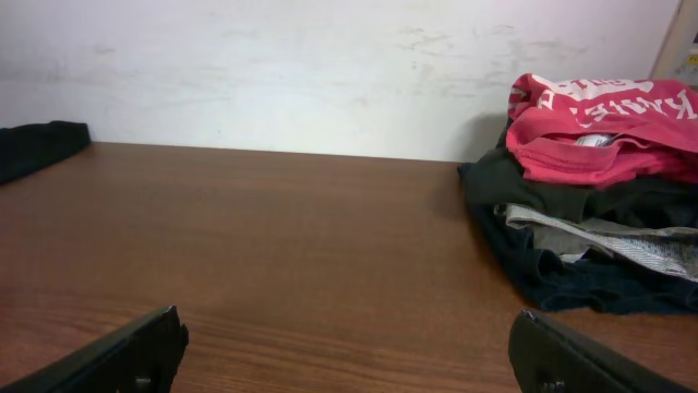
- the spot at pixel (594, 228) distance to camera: 33.1 centimetres.
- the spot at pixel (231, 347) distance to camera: 28.6 centimetres.
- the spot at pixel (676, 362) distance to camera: 27.1 centimetres.
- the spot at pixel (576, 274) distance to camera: 31.4 centimetres.
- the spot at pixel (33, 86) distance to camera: 66.8 centimetres.
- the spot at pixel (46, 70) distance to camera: 64.7 centimetres.
